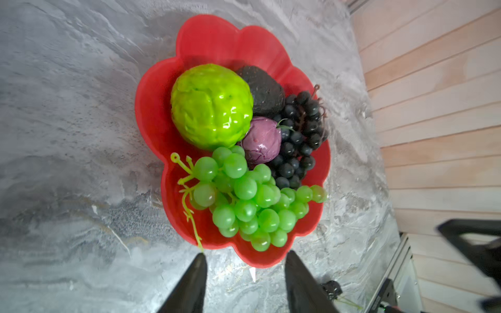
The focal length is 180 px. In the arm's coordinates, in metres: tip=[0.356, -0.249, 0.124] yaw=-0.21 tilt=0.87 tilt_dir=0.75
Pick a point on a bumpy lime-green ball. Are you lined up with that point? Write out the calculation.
Bumpy lime-green ball: pixel (211, 97)
Spot straight below the gripper: (202, 243)
Offset right in the picture: about -0.009 m (as if seen from straight overhead; perspective puts the point's pixel right of the landing spot)
Offset up in the picture: about 0.105 m
Picture right, in the arm's axes = (cos(yaw), sin(yaw)) = (cos(-0.21), sin(-0.21)) = (0.978, -0.208)
Picture up, in the arm's axes = (-sin(yaw), cos(yaw)) = (0.208, 0.978)
Move = offset right * picture right + offset up * picture up = -0.009 * (0.978, -0.208) + 0.105 * (0.208, 0.978) = (0.013, 0.105) m
New position = tip + move = (0.356, -0.249) + (0.013, 0.105) = (0.369, -0.144) m
Length of the move = sqrt(0.013^2 + 0.105^2) = 0.106 m
Lined up (within 0.02 m)? 0.106 >= 0.02, so no
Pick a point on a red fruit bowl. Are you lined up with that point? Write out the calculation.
Red fruit bowl: pixel (211, 41)
Spot straight below the gripper: (202, 243)
Offset right in the picture: about -0.001 m
Offset up in the picture: about 0.180 m
Picture right, in the arm's axes = (cos(yaw), sin(yaw)) = (cos(-0.21), sin(-0.21)) = (0.978, -0.208)
Picture up, in the arm's axes = (-sin(yaw), cos(yaw)) = (0.208, 0.978)
Move = offset right * picture right + offset up * picture up = -0.001 * (0.978, -0.208) + 0.180 * (0.208, 0.978) = (0.036, 0.176) m
New position = tip + move = (0.356, -0.249) + (0.036, 0.176) = (0.392, -0.073) m
Length of the move = sqrt(0.036^2 + 0.176^2) = 0.180 m
Lined up (within 0.02 m)? 0.180 >= 0.02, so no
